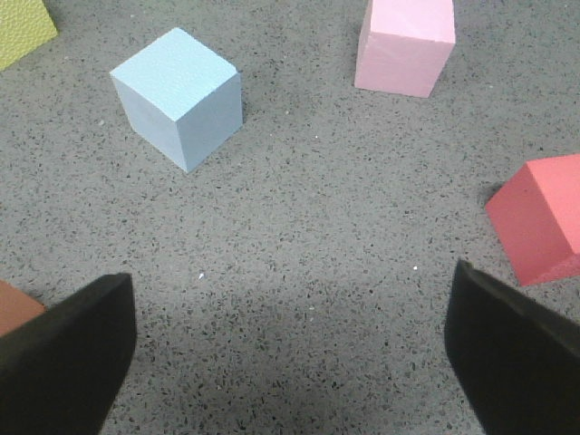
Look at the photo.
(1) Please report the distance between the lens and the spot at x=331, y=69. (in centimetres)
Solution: Roughly 38.2 cm.
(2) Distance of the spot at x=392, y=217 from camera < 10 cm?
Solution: No.
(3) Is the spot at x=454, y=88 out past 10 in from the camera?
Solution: Yes.
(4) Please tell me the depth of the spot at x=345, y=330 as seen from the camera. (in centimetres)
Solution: Roughly 27.7 cm.
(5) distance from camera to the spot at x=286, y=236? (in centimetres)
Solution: Roughly 30.6 cm.
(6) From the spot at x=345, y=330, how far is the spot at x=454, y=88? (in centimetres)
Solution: Roughly 22.8 cm.
